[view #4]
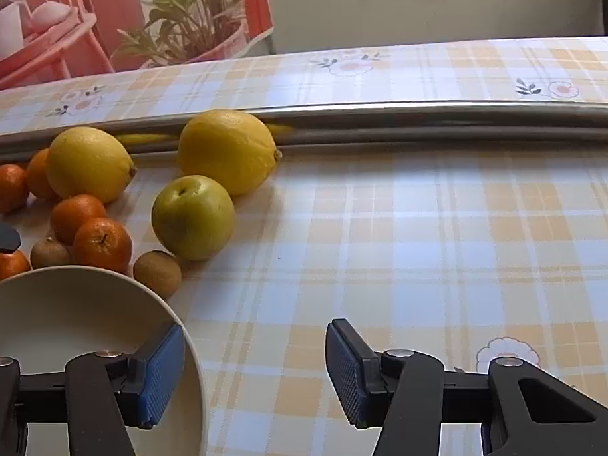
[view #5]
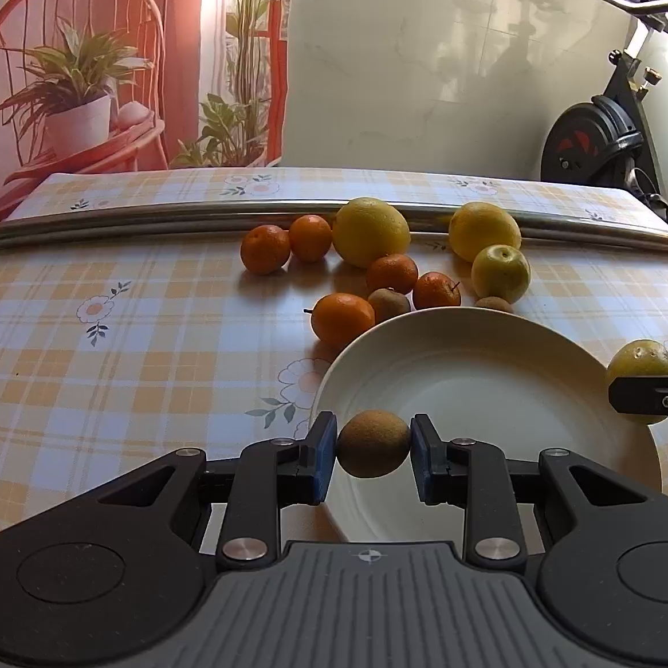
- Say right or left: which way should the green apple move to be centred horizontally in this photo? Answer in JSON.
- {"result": "left"}
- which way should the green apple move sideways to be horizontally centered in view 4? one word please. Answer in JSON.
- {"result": "right"}
